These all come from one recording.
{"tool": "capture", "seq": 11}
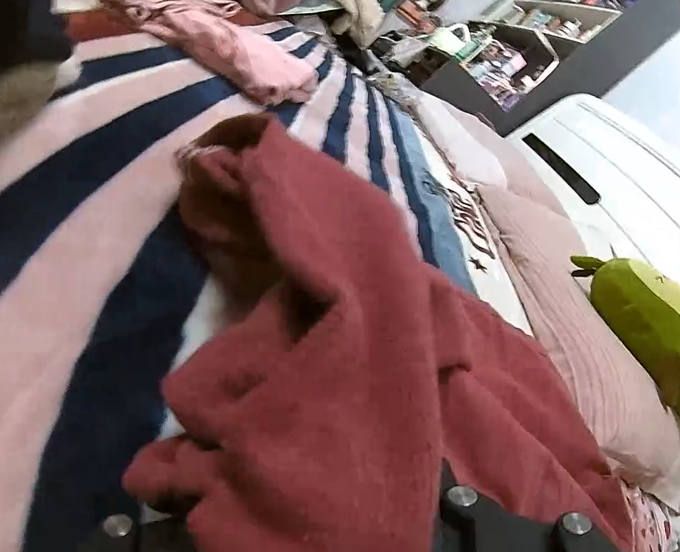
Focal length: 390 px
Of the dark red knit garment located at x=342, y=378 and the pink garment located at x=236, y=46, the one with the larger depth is the pink garment.
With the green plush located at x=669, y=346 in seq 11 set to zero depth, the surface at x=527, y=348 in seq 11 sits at -9.9 centimetres.
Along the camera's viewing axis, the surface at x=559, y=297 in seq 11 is 48.2 centimetres out.
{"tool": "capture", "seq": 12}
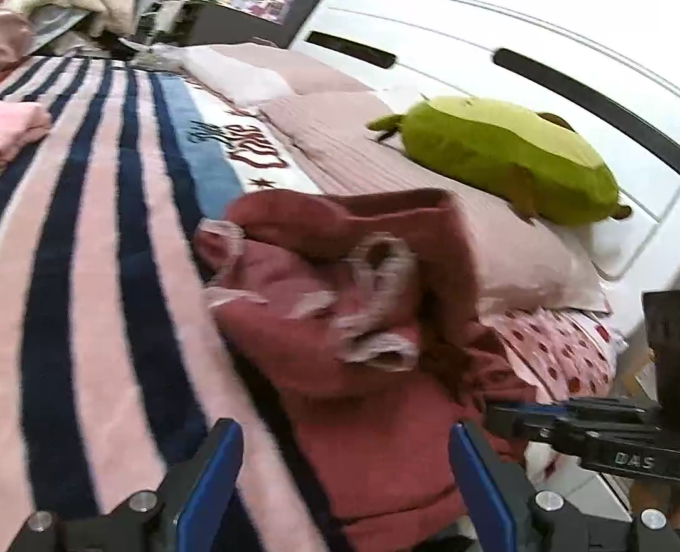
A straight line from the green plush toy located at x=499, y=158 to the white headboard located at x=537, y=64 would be 44.5 centimetres long.
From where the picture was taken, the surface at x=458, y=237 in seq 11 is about 51.4 centimetres away.
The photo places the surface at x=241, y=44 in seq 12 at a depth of 117.3 centimetres.
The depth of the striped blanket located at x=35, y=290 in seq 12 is 19.1 centimetres.
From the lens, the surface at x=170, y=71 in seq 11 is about 28.2 centimetres away.
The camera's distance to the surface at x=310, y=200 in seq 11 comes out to 12.8 centimetres.
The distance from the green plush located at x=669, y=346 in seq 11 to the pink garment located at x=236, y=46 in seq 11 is 67.8 centimetres.
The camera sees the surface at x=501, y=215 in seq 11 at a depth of 70.0 centimetres.
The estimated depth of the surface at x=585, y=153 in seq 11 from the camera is 106.4 centimetres.
